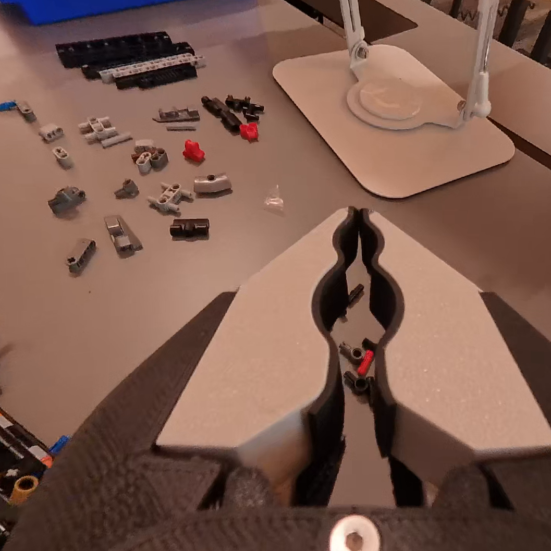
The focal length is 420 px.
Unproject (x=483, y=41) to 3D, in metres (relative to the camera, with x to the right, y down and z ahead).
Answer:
(0.156, -0.175, 0.279)

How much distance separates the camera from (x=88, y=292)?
288 millimetres

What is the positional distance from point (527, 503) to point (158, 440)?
2.14 inches

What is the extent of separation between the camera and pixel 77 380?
254mm

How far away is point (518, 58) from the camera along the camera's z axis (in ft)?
1.501

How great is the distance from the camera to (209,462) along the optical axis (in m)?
0.067

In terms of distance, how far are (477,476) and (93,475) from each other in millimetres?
55

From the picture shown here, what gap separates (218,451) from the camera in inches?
2.67

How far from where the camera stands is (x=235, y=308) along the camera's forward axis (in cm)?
9.3

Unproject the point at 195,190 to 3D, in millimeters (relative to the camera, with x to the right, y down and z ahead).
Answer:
(-54, -66, 331)

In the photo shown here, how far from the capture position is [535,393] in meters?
0.066

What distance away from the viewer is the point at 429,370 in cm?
7.3

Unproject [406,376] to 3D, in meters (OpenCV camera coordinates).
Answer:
(0.024, 0.018, 0.073)

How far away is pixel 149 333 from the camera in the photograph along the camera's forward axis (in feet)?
0.882

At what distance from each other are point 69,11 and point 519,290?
1.732 ft
